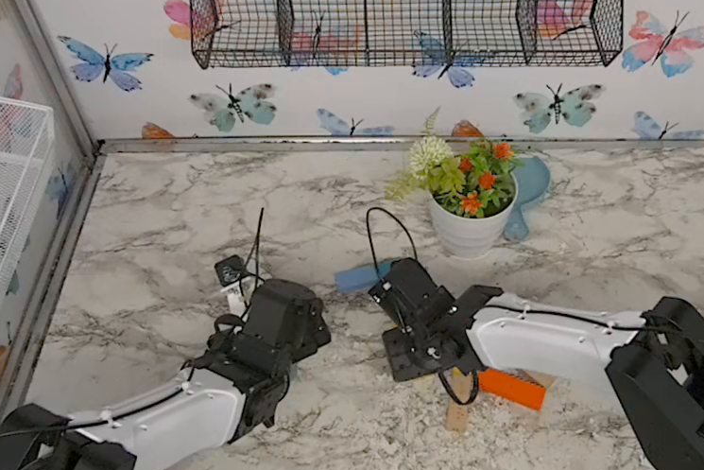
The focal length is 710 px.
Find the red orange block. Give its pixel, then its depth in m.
(532, 395), 0.938 m
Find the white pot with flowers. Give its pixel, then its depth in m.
(473, 187), 0.993 m
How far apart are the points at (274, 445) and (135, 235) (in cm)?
42.0
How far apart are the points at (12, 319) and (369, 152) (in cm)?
61.9
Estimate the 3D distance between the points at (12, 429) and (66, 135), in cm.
83.9
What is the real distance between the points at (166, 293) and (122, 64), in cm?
38.5
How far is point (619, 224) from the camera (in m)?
1.139
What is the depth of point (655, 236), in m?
1.116
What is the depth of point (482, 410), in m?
0.935
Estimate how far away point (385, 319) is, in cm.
101.9
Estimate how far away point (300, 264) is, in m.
1.082
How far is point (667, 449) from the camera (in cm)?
54.2
